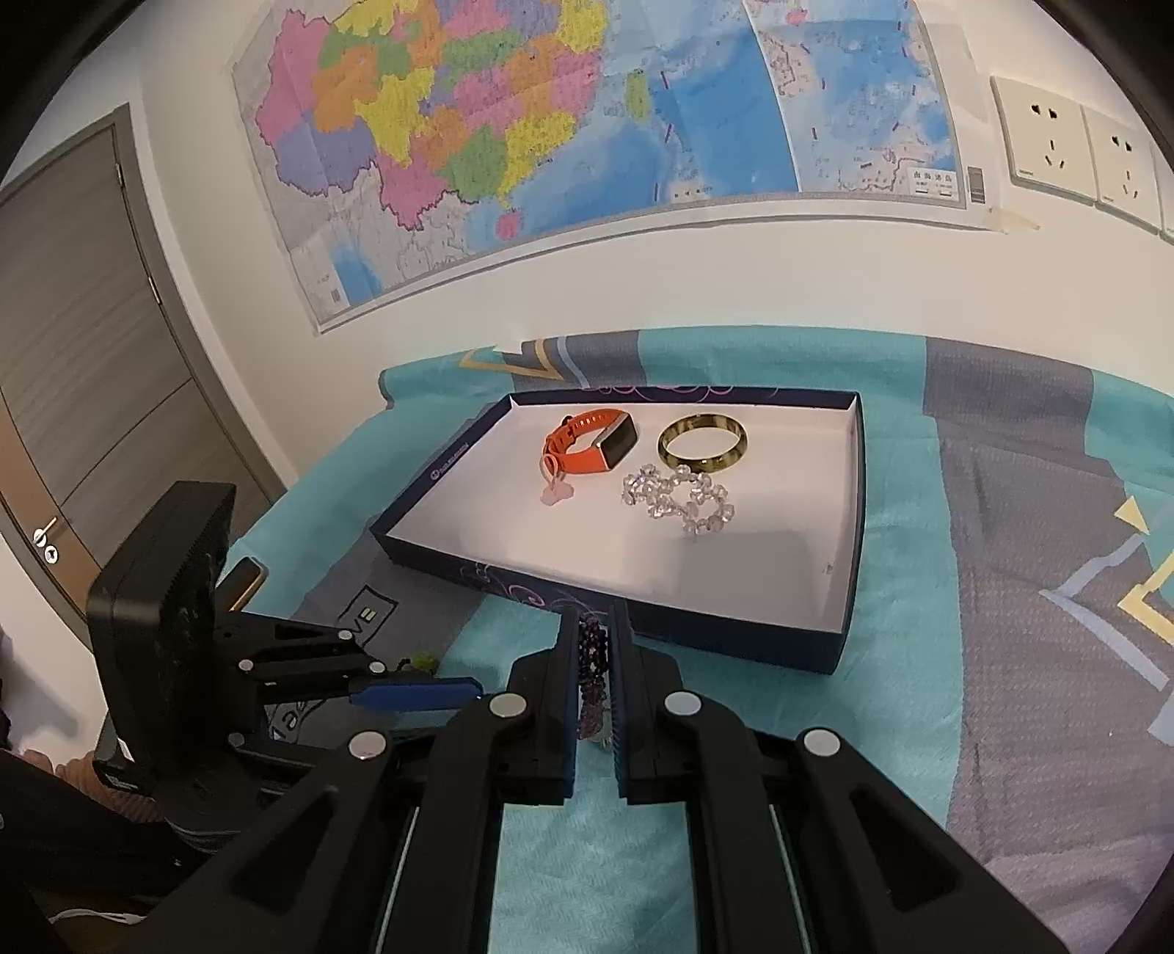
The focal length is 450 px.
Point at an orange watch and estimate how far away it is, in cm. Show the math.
Position in the image: (609, 448)
Opposite edges: (543, 448), (637, 436)
Size in pixels = sqrt((637 - 543)**2 + (448 - 436)**2) = 95 px
Actual size ~ 6.9 cm
Depth = focal length * actual size / size in pixels = 450 * 6.9 / 95 = 32.7 cm
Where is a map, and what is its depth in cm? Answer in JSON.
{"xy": [422, 140], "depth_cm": 33.8}
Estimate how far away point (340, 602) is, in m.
0.289
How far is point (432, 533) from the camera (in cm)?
31.5
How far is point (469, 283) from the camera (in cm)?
45.5
